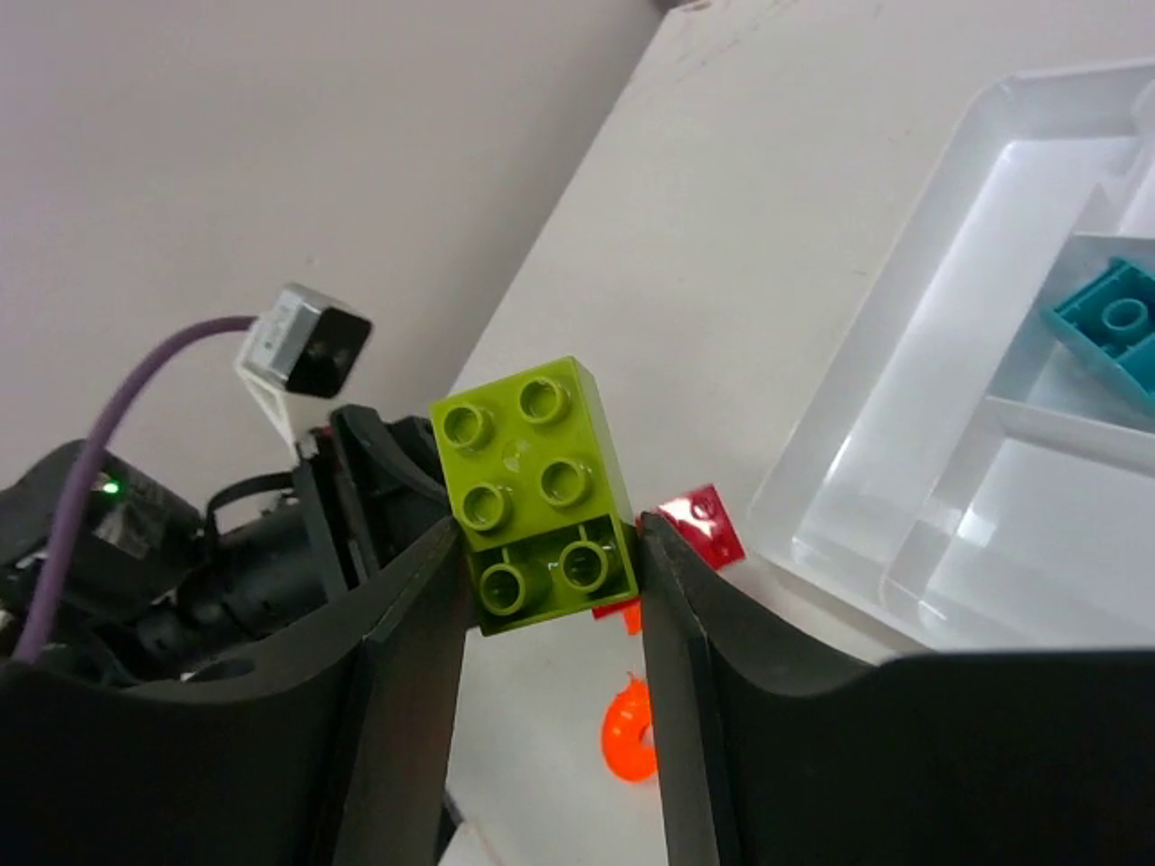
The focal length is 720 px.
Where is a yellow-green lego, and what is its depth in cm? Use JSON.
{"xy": [535, 486], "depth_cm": 13.3}
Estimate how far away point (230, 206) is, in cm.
65.0
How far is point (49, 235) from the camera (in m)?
0.588
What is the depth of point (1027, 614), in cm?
28.3
